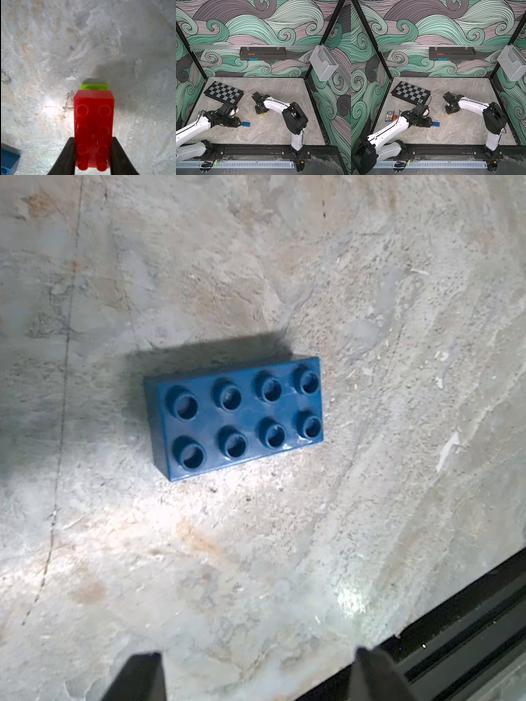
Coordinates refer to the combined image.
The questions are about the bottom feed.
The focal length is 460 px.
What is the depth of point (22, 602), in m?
0.156
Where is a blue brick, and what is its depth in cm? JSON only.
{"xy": [235, 419], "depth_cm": 16.0}
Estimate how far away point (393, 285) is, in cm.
20.5
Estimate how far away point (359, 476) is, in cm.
21.5
